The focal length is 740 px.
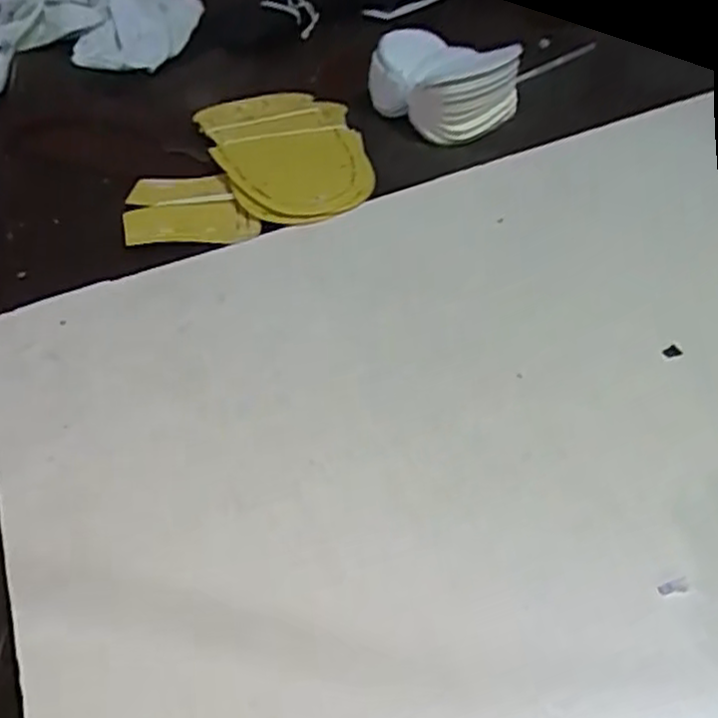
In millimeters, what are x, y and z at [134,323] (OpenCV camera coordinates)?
(-122, -19, 403)

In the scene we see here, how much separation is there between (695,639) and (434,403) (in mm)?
147

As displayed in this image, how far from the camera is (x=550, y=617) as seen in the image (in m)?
0.265

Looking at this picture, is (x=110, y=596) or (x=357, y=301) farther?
(x=357, y=301)

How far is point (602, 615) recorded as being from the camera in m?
0.264

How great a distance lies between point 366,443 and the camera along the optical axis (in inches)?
12.93

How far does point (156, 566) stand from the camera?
0.291 m

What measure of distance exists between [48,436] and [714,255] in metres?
0.429

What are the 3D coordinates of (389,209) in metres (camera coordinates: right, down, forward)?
(0.019, -0.095, 0.475)

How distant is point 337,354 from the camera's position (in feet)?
1.219

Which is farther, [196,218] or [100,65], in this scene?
[100,65]

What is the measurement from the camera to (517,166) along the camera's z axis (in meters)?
0.499

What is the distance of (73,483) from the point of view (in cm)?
32.5

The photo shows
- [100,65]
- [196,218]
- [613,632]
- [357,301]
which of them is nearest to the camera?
[613,632]

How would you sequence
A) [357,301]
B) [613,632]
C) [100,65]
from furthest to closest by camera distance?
[100,65]
[357,301]
[613,632]

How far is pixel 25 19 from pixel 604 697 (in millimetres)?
842

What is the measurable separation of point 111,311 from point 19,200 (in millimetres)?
254

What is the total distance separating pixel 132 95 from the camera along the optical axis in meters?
0.667

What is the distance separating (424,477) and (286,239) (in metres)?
0.196

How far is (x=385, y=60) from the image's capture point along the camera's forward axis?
1.860 feet

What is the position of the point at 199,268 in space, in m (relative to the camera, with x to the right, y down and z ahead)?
(-0.094, -0.053, 0.437)

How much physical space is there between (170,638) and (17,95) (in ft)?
2.098

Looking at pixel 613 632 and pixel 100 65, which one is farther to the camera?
pixel 100 65
